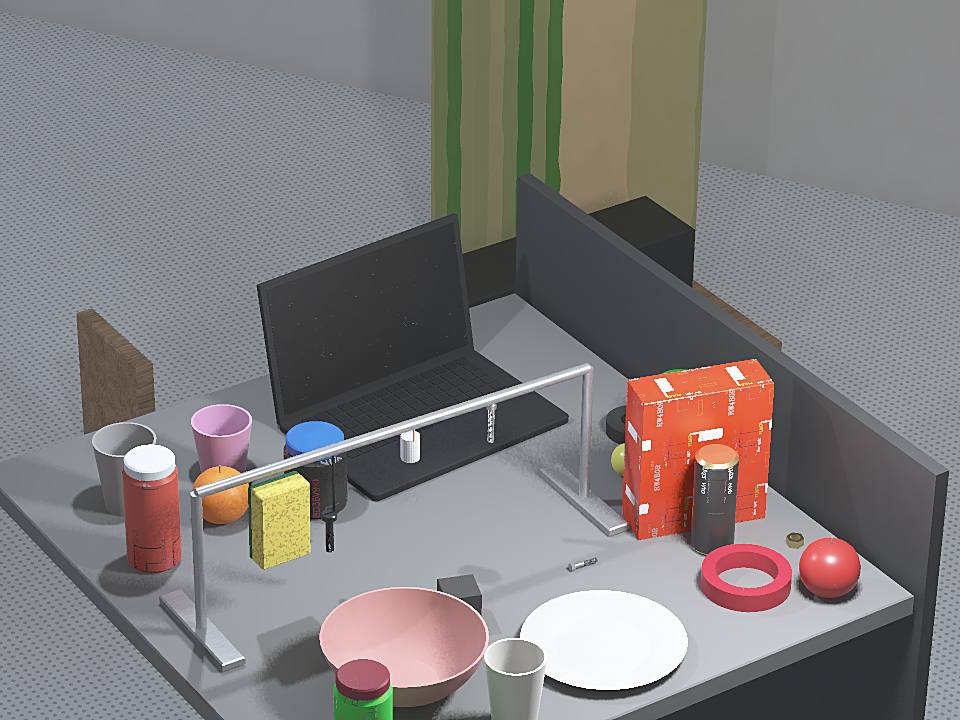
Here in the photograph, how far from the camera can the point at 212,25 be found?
23.736 feet

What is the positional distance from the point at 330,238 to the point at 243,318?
0.350 metres

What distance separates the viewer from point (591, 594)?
393.8cm

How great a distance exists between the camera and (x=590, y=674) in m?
3.815

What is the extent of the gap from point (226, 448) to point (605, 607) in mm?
531

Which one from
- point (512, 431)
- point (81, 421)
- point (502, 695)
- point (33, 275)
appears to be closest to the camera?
point (502, 695)

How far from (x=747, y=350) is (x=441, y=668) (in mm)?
614

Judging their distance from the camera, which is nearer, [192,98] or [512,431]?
[512,431]

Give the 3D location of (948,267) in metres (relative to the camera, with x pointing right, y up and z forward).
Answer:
(0.922, 0.182, 6.512)

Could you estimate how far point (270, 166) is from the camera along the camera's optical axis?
22.453 ft

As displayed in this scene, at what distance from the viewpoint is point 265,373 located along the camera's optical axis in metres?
6.149

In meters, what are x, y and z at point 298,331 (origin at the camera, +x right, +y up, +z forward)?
(-0.232, 0.036, 4.236)

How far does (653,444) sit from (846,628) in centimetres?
32.0

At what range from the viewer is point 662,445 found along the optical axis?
3996mm

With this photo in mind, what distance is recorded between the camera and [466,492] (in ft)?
13.601

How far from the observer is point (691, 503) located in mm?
4055

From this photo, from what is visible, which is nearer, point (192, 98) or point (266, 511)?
point (266, 511)

